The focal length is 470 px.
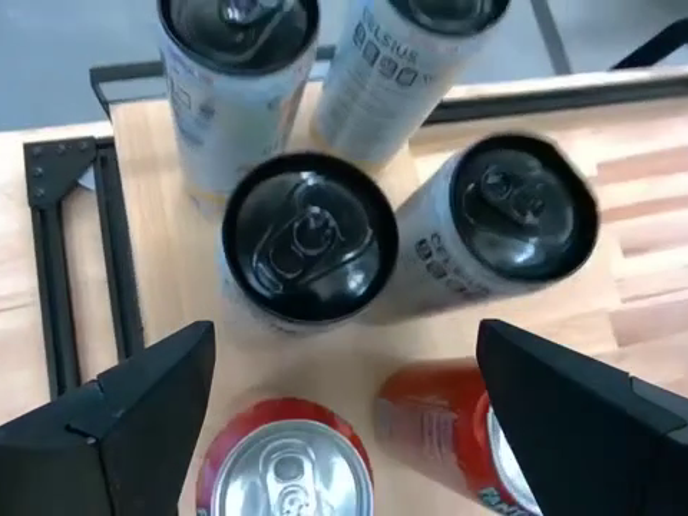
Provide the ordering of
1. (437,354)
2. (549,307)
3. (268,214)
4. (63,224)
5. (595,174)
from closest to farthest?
(268,214), (437,354), (63,224), (549,307), (595,174)

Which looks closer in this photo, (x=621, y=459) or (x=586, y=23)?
(x=621, y=459)

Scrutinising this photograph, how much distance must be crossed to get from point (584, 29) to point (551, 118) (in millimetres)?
1583

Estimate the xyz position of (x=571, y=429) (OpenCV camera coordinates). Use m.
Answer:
(0.037, 0.028, 0.078)

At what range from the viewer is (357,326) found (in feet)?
0.969

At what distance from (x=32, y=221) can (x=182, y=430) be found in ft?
1.273

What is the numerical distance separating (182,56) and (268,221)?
0.202 ft

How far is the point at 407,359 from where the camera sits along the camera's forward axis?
0.984 feet

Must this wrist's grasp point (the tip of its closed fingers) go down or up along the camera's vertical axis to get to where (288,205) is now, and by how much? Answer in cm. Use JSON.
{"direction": "up", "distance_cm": 3.6}

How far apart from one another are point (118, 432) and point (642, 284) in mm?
600

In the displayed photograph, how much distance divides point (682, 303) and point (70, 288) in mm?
640

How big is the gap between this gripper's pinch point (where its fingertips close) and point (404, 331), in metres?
0.199

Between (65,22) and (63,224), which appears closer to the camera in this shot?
(63,224)

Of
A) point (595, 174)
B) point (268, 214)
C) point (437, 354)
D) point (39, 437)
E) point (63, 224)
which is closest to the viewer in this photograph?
point (39, 437)

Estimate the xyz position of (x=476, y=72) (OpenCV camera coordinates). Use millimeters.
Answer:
(457, -646, 1653)

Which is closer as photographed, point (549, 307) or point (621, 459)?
point (621, 459)

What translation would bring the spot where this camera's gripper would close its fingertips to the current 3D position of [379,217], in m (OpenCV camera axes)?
(0.009, -0.033, 0.035)

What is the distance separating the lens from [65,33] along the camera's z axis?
1.329 meters

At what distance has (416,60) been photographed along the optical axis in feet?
0.599

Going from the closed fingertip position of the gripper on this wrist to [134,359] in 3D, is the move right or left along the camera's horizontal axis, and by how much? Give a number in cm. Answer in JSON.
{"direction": "left", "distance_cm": 3.9}

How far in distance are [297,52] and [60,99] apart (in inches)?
56.81

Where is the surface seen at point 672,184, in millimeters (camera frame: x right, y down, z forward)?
(392, -88, 582)

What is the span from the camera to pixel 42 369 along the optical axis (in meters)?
0.372

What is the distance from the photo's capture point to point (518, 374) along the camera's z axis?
9.3 centimetres

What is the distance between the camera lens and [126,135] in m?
0.290

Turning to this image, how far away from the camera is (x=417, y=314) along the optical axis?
23.2cm

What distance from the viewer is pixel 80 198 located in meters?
0.405
